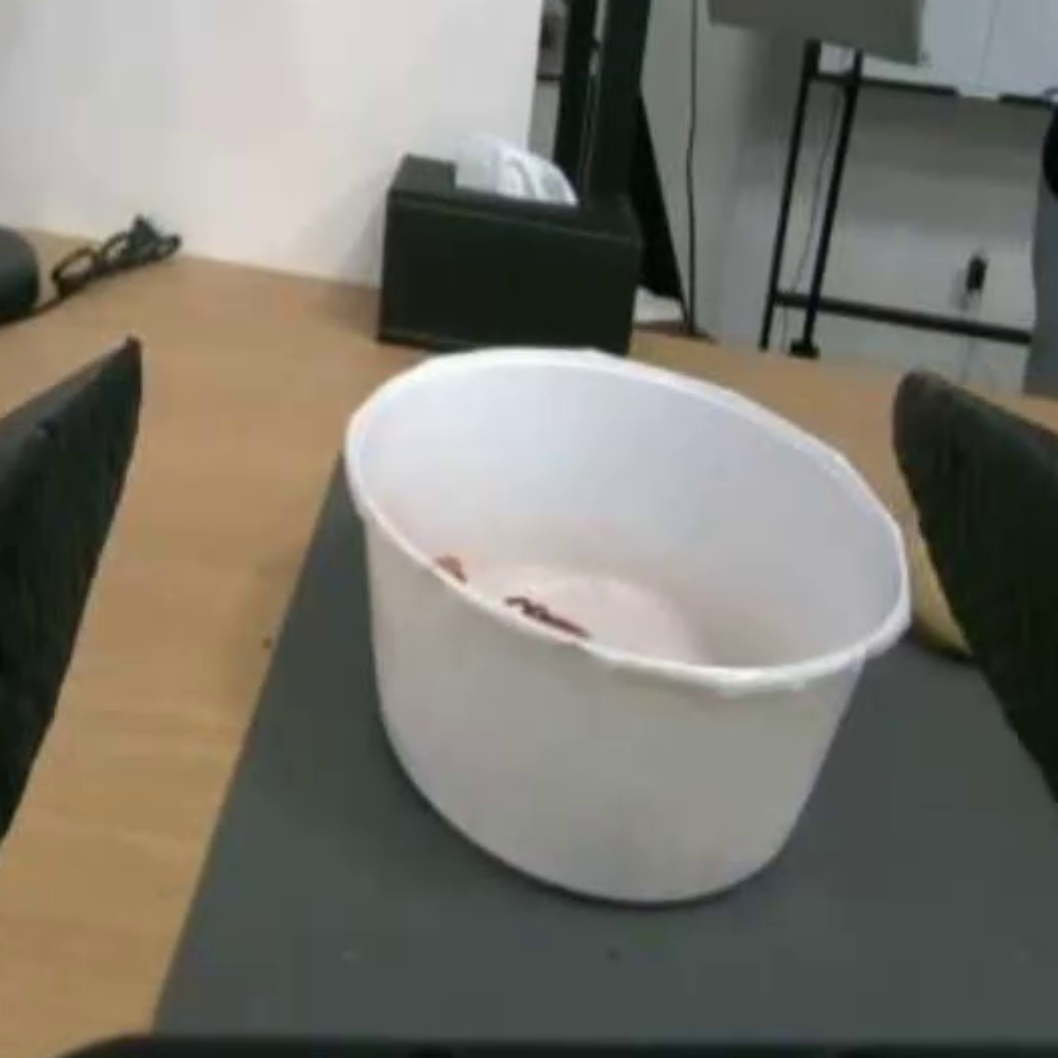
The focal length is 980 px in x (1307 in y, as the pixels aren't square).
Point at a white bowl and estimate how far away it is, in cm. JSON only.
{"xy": [631, 759], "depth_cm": 31.5}
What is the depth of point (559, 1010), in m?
0.314
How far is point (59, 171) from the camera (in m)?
0.855
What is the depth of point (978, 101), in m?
2.695
